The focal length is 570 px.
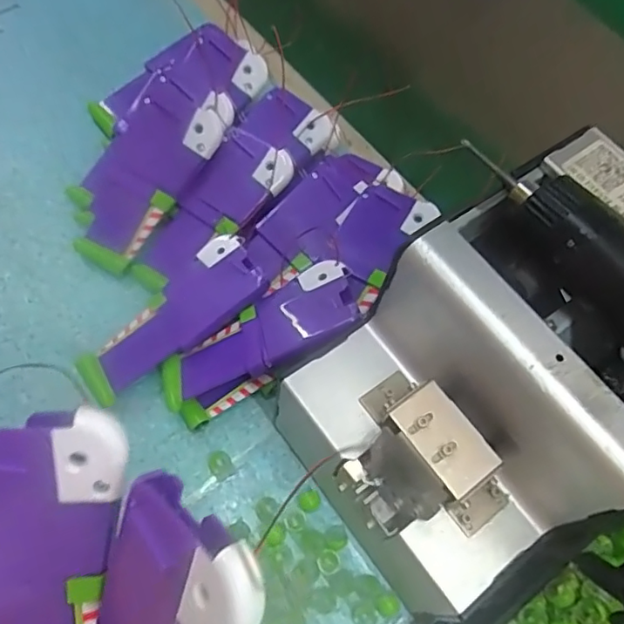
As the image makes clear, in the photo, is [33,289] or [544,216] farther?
[33,289]

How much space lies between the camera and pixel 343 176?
38.9cm

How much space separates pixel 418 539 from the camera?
0.785 ft

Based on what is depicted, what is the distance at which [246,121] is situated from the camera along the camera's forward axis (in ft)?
1.257

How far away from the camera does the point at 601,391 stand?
20.5 centimetres

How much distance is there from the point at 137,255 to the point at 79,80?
17.3 cm

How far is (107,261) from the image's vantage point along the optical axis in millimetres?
364

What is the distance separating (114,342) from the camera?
33.7 cm

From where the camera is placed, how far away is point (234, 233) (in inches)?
13.99

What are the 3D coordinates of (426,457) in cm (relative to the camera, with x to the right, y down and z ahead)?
(4.6, 5.9, 23.1)

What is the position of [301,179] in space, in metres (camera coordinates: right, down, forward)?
(-0.007, -0.086, 0.373)

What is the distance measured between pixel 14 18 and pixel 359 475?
0.470 m

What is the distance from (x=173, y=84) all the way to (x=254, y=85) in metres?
0.057

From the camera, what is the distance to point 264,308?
32.9 centimetres

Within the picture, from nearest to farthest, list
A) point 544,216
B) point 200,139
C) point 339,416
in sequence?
point 544,216, point 339,416, point 200,139

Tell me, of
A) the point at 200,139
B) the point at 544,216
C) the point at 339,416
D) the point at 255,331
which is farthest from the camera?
the point at 200,139

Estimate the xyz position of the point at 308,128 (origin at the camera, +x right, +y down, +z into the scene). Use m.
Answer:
(-0.002, -0.125, 0.391)

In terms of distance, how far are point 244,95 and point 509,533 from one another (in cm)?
31.3

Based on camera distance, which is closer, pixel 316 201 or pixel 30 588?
pixel 30 588

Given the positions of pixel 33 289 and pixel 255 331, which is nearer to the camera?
pixel 255 331

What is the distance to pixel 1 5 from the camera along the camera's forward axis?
1.562 ft

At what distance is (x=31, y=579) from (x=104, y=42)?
408 millimetres

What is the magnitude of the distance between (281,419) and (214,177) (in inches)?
6.16
